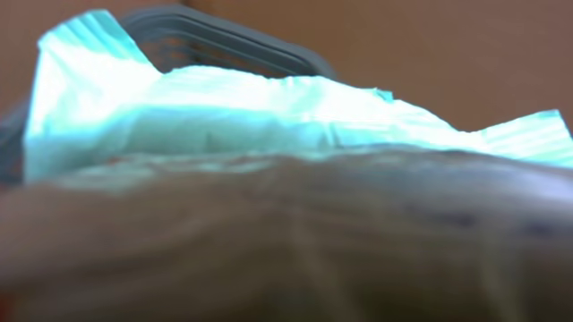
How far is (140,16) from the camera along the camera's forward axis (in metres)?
0.388

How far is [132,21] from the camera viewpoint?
38.5 centimetres

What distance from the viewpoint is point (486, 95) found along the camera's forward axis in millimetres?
502

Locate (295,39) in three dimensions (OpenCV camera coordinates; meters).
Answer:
(0.016, -0.243, 0.578)

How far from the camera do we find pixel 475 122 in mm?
555

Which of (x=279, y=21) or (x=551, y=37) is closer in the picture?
(x=551, y=37)

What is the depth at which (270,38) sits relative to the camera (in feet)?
1.255

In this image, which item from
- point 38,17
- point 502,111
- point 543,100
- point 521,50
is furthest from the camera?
point 502,111

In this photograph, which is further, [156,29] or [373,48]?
[373,48]

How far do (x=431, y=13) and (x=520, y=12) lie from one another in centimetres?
11.0

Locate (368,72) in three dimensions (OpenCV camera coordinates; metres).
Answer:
(0.158, -0.175, 0.567)

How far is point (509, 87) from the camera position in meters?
0.475

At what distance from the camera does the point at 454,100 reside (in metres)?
0.536

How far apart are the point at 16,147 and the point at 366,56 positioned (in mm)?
526

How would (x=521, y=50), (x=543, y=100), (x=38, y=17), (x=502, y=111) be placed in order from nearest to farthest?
(x=38, y=17) → (x=521, y=50) → (x=543, y=100) → (x=502, y=111)

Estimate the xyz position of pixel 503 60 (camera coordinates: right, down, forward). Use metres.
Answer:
(0.336, -0.158, 0.447)

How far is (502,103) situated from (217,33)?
0.488 m

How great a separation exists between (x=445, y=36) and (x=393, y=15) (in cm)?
8.7

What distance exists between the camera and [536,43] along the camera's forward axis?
0.411 metres

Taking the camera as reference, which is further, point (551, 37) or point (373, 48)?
point (373, 48)

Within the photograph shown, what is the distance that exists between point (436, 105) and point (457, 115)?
4.4 cm

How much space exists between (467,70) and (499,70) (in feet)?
0.143

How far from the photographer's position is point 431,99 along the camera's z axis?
0.554 metres
